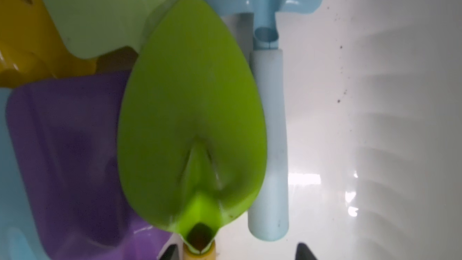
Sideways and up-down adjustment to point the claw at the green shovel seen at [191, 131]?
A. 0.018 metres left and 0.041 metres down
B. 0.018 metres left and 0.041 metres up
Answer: B
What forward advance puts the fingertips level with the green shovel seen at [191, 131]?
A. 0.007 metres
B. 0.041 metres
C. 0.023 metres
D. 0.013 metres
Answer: C
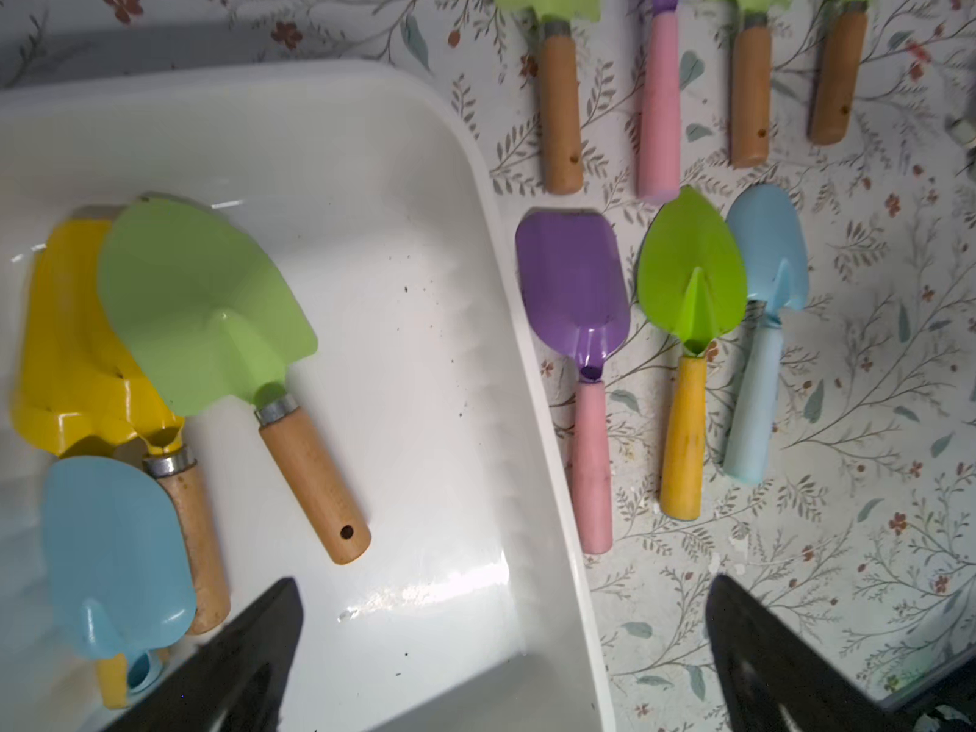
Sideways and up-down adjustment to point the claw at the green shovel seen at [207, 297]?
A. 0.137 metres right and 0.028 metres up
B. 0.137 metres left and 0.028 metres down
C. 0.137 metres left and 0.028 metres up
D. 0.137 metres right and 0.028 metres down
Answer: C
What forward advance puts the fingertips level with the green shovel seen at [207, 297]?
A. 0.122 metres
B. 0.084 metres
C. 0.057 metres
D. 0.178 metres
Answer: A
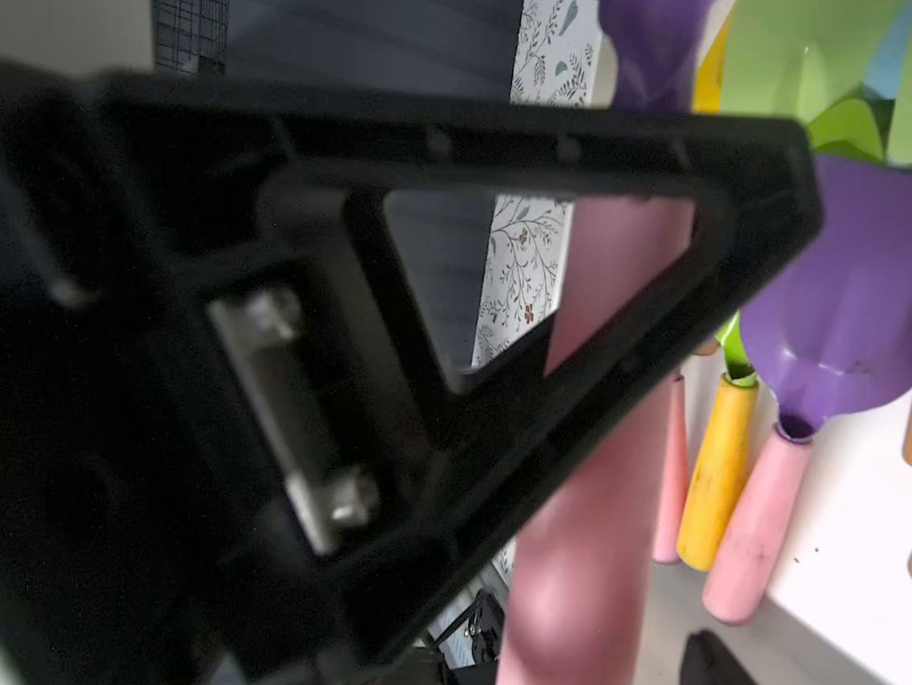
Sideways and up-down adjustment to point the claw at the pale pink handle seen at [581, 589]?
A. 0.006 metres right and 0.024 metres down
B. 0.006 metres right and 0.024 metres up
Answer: B
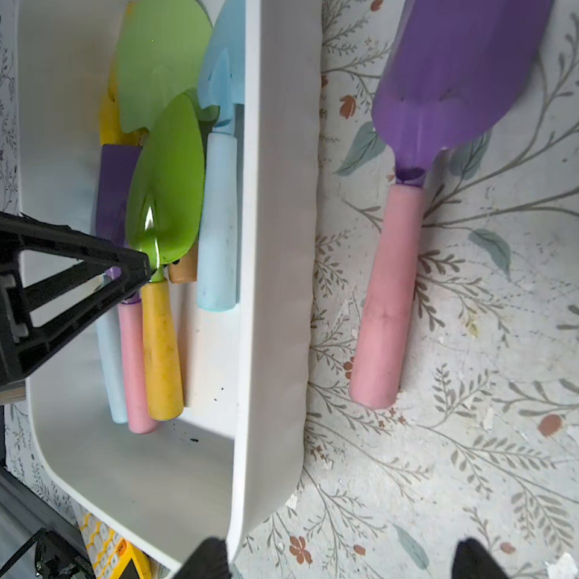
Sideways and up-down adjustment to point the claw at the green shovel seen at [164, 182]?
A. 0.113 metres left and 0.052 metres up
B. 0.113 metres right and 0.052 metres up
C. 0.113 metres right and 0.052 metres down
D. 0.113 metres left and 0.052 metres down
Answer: A
